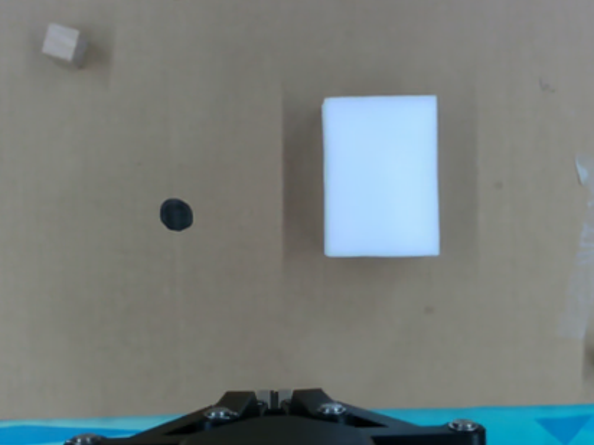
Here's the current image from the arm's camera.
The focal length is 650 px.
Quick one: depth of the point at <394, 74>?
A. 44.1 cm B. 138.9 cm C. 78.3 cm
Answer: A
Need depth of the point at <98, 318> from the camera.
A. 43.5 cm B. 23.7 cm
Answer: A
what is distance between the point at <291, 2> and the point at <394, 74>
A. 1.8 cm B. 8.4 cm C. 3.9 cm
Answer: B
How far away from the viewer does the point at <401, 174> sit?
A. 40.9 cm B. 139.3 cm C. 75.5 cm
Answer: A
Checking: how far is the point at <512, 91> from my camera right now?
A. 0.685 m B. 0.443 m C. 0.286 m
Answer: B
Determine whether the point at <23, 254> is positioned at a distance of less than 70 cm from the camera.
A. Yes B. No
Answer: A
